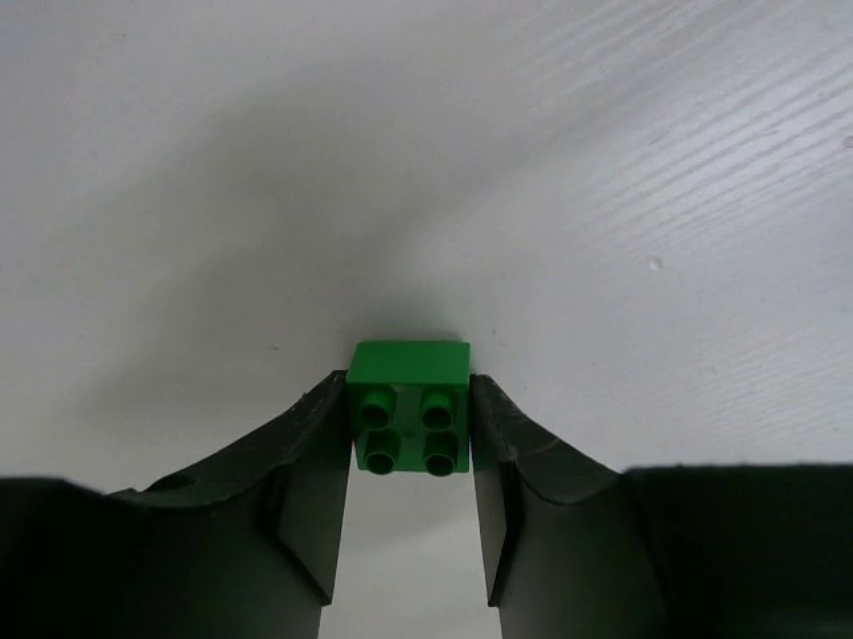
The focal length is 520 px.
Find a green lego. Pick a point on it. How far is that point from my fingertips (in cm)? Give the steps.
Where the fingertips would meet: pixel (409, 383), depth ~ 14.9 cm
Green lego: pixel (407, 386), depth ~ 13.1 cm
Ahead = object depth - fingertip depth = 13.1 - 14.9 = -1.8 cm
Right of the fingertips ~ 0.0 cm
Down from the fingertips ~ -0.1 cm
Total distance = sqrt(ahead**2 + right**2 + down**2) = sqrt((-1.8)**2 + 0.0**2 + (-0.1)**2) = 1.8 cm
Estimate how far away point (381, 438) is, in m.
0.137
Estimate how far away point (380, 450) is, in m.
0.133
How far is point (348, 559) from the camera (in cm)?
20.4
